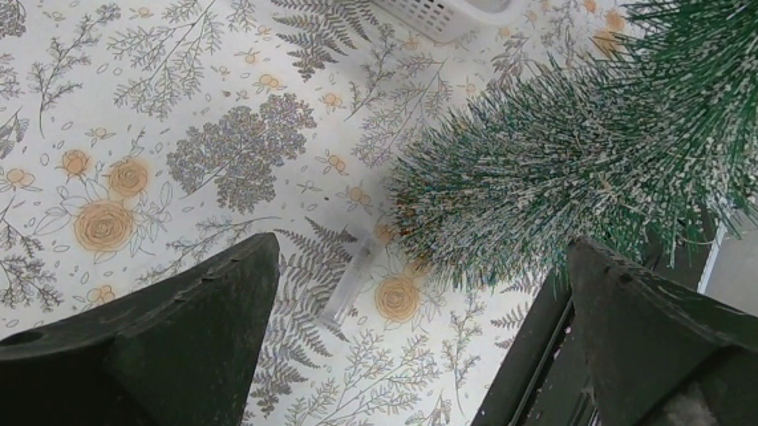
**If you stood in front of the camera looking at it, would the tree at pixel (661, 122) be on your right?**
no

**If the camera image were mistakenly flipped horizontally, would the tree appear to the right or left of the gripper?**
left

